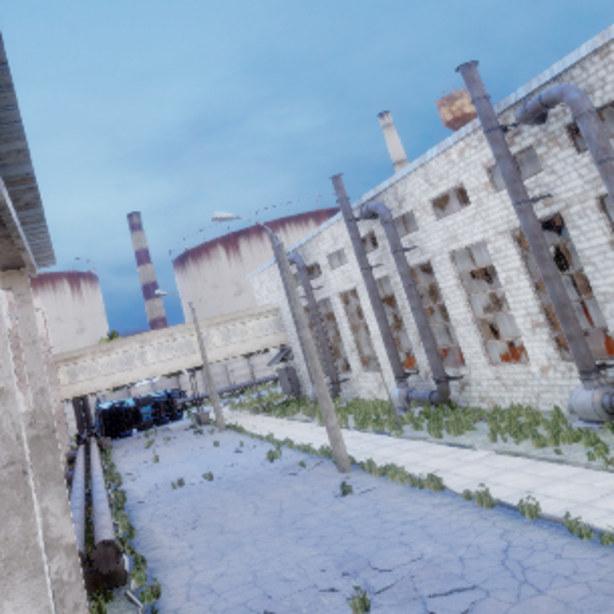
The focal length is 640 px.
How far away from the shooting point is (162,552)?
2013 cm

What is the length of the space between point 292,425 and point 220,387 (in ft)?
124

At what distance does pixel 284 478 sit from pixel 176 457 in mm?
13858

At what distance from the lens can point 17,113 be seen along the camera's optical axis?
6.19 meters

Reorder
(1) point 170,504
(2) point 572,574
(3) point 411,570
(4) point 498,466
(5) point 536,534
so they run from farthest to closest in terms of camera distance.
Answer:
(1) point 170,504 → (4) point 498,466 → (5) point 536,534 → (3) point 411,570 → (2) point 572,574

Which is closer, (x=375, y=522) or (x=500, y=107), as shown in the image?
(x=375, y=522)

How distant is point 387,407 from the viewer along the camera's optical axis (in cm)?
3781

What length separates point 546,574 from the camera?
13745mm

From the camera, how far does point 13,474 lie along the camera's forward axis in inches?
284

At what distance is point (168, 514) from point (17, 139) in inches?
802

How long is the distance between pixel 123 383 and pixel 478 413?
97.4 ft

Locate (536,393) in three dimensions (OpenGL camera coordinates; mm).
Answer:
(8602, -2998, -28808)

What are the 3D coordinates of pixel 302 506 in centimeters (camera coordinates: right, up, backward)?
(-38, -597, -2201)

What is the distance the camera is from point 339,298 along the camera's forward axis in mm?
44112

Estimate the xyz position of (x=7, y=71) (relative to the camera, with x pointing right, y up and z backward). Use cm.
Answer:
(-274, 214, -527)

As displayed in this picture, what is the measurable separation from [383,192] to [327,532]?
20365 millimetres

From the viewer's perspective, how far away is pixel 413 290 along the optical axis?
33043 mm

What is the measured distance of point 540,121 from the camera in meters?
23.6

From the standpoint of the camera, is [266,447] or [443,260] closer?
[443,260]

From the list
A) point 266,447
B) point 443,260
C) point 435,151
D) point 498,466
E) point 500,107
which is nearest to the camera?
point 498,466

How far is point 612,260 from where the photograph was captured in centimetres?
2315

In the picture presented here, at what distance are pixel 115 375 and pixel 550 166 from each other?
3759 centimetres

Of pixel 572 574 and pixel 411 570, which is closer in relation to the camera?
pixel 572 574
